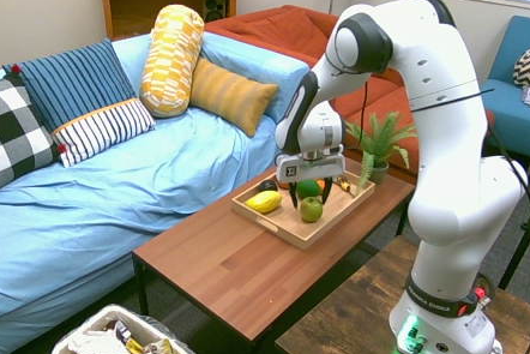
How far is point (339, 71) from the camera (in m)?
1.001
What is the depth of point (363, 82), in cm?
101.9
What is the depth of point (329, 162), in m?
1.360
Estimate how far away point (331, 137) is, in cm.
119.0
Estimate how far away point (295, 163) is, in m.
1.346
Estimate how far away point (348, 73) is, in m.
0.995
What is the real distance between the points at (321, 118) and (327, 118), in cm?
1.5
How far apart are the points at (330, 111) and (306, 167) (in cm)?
20.2
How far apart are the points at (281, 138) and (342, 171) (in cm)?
27.9
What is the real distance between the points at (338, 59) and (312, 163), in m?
0.408
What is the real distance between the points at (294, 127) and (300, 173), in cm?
24.4
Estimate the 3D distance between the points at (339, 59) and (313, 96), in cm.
9.8
